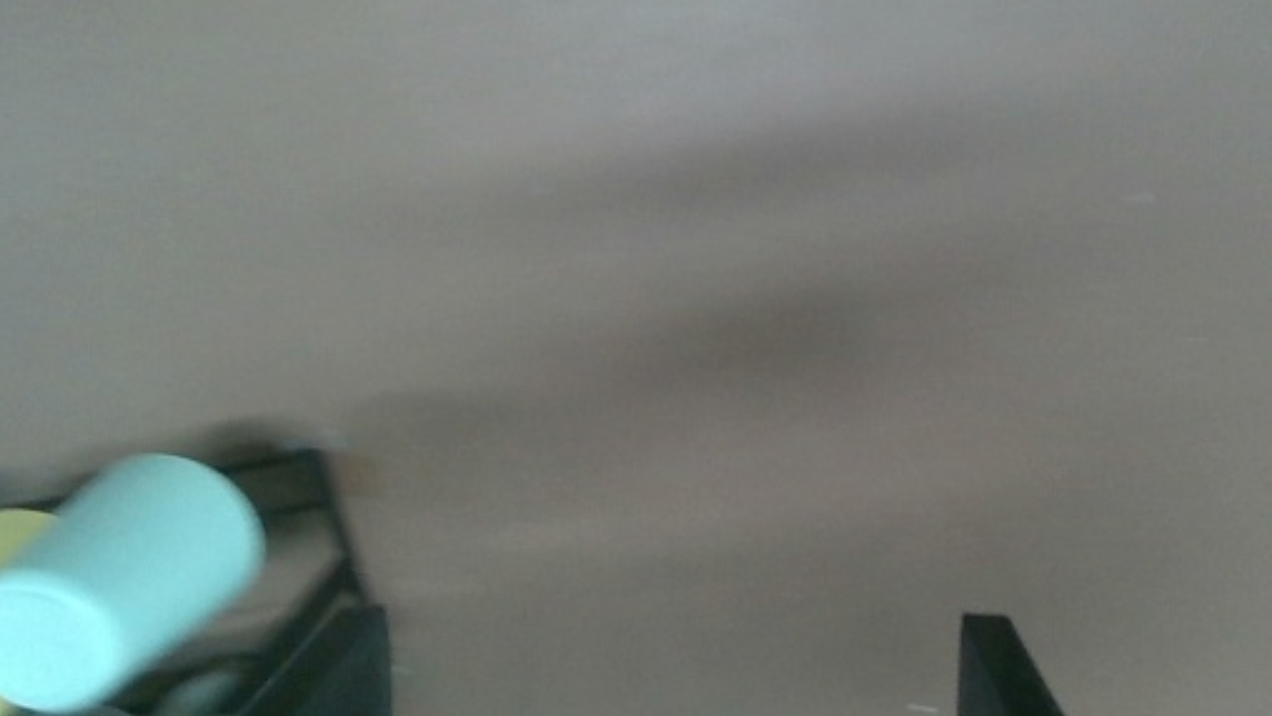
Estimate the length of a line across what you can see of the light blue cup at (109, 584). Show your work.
Physical size ≈ 6.3 cm
Endpoints: (55, 520), (167, 652)
Apparent size = sqrt((167 - 55)^2 + (652 - 520)^2) = 173 px
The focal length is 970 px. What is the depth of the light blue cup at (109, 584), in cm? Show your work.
Distance from the camera = focal length * physical size / apparent size = 970 * 6.3 / 173 = 35.3 cm
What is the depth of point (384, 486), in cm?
49.7
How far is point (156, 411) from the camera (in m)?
0.488
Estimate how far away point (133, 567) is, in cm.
34.8
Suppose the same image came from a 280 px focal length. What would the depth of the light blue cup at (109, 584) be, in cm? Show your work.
Distance from the camera = focal length * physical size / apparent size = 280 * 6.3 / 173 = 10.2 cm
